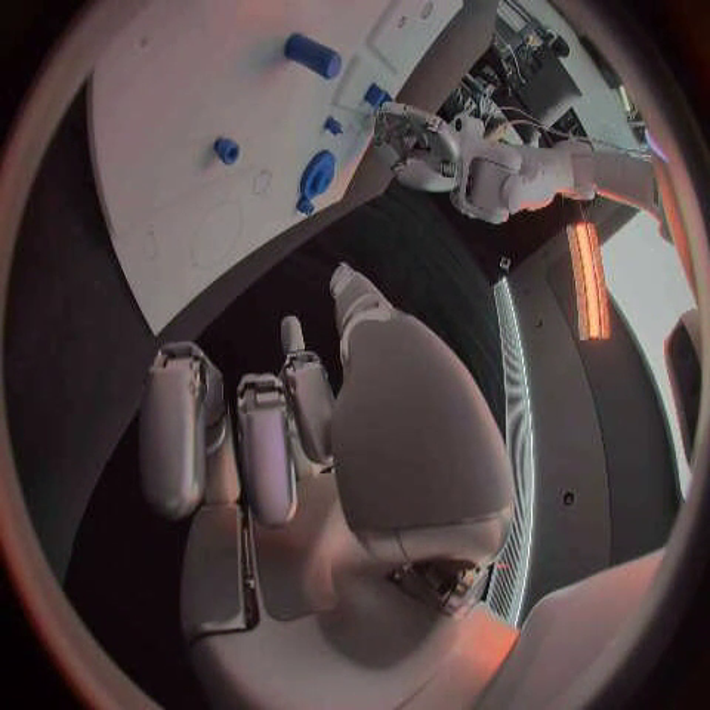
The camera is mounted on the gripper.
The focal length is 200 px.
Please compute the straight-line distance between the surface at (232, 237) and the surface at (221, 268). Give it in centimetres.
3.6 centimetres
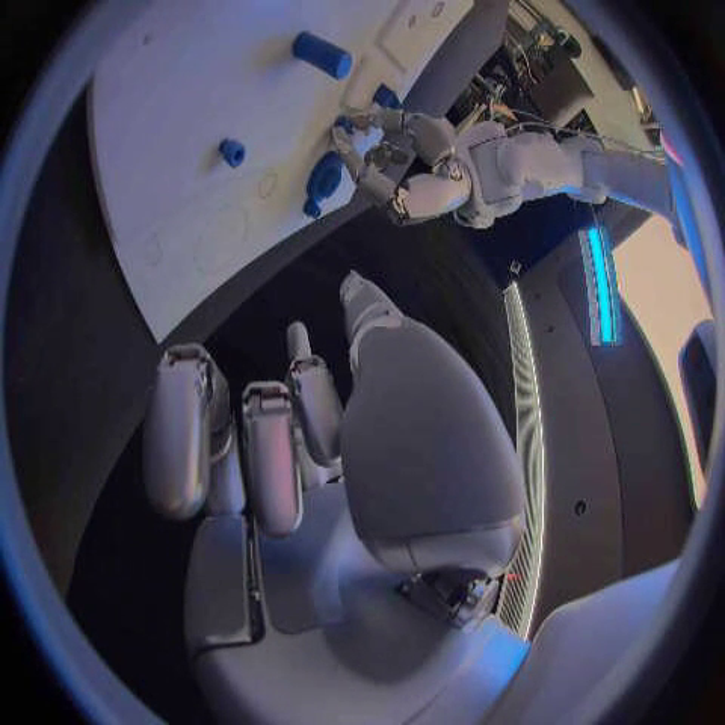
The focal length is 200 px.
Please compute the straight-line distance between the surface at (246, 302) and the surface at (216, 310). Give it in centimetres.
5.9 centimetres
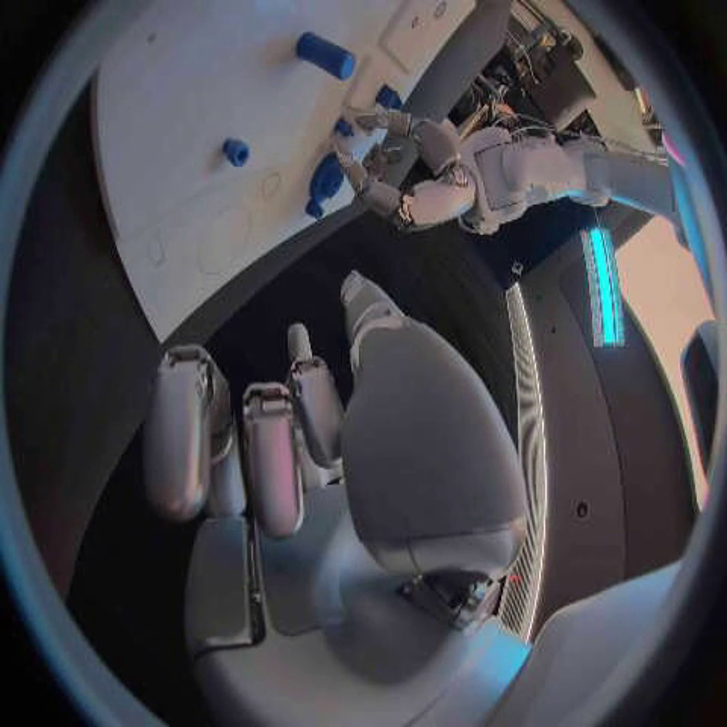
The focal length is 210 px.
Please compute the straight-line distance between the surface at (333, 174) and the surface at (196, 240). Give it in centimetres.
18.2 centimetres
